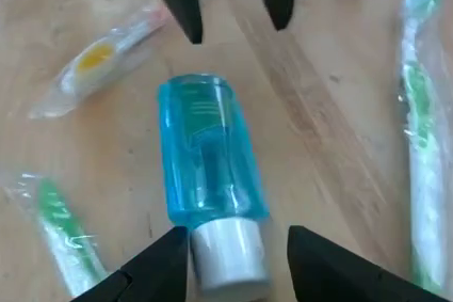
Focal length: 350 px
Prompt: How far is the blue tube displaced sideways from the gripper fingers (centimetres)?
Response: left: 0.8

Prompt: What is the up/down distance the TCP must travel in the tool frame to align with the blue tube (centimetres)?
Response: up: 1.7

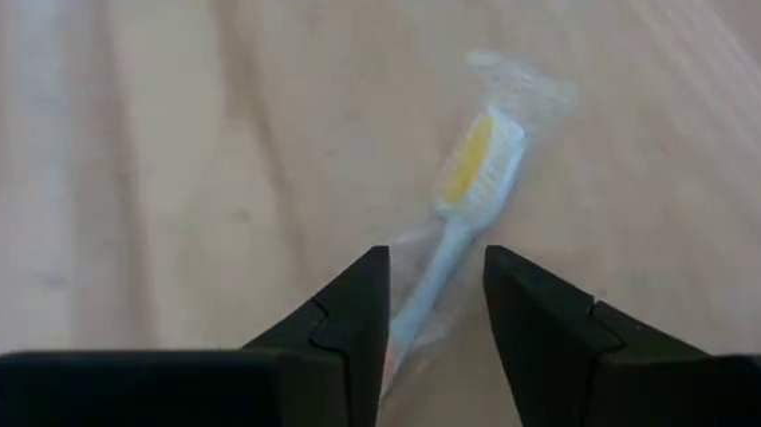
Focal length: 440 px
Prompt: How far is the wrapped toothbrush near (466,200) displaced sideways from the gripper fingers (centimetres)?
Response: right: 1.0

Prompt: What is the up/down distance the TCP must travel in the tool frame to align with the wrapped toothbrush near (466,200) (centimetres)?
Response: up: 0.9

